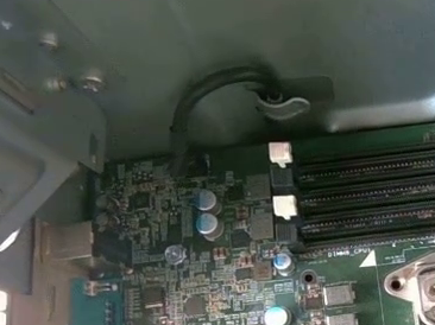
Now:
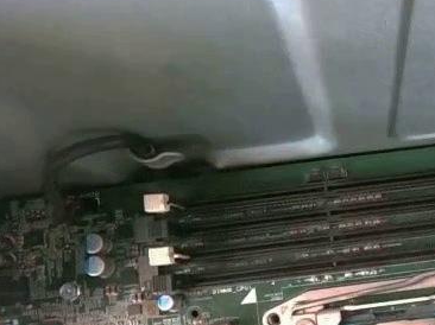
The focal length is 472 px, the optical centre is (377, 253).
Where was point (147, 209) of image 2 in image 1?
[272, 157]
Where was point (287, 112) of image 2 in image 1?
[433, 46]
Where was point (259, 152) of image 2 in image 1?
[379, 111]
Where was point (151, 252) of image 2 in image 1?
[276, 200]
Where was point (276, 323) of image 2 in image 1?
[398, 287]
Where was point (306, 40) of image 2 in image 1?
out of view
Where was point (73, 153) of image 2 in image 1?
[216, 81]
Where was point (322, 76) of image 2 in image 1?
out of view
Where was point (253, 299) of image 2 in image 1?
[372, 262]
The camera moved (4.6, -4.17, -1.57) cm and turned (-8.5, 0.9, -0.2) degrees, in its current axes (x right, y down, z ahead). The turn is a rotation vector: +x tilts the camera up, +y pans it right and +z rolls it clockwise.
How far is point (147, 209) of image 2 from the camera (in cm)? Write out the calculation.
In image 1: (272, 157)
Lens distortion: small
With the camera's turn undone = (272, 157) rotated by (8.5, -0.9, 0.2) degrees = (260, 80)
Disparity in y = 80 - 209 = -129 px
Pixels from centre = 80 - 253 = -173 px
Depth = (focal length · move down - pixels from centre · move ahead) / disparity = (472 · (-4.17) - (-173) · (-1.57)) / (-129) = (-1968.24 - 271.61) / (-129) = -2239.85 / (-129) = 17.4 cm
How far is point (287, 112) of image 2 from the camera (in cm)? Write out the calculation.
In image 1: (433, 46)
Lens distortion: small
With the camera's turn undone = (433, 46) rotated by (8.5, -0.9, 0.2) degrees = (431, -43)
Disparity in y = -43 - 112 = -155 px
Pixels from centre = -43 - 253 = -296 px
Depth = (focal length · move down - pixels from centre · move ahead) / disparity = (472 · (-4.17) - (-296) · (-1.57)) / (-155) = (-1968.24 - 464.72) / (-155) = -2432.96 / (-155) = 15.7 cm
